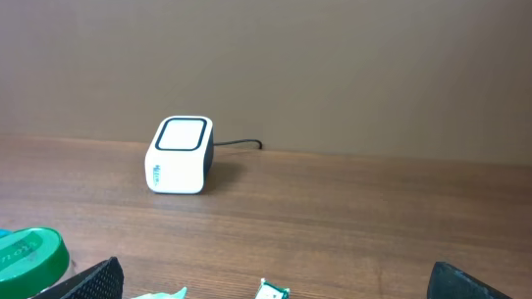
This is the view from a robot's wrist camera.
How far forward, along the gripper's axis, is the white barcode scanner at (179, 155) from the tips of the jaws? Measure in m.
0.366

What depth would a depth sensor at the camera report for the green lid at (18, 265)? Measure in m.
0.240

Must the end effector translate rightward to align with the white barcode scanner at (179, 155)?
no

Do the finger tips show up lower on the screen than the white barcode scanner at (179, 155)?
yes

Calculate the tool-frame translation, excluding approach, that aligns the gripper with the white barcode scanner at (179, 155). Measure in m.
0.148 to the left, then 0.122 down

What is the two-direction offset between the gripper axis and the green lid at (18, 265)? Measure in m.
0.197 to the left, then 0.102 down

